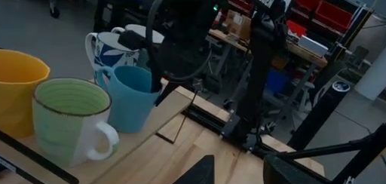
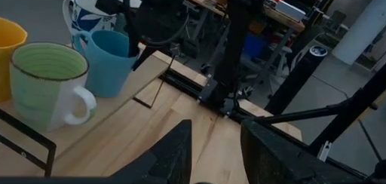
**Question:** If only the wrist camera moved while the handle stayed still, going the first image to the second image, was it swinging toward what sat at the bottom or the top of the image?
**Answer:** the bottom

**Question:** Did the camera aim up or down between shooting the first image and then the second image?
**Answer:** down

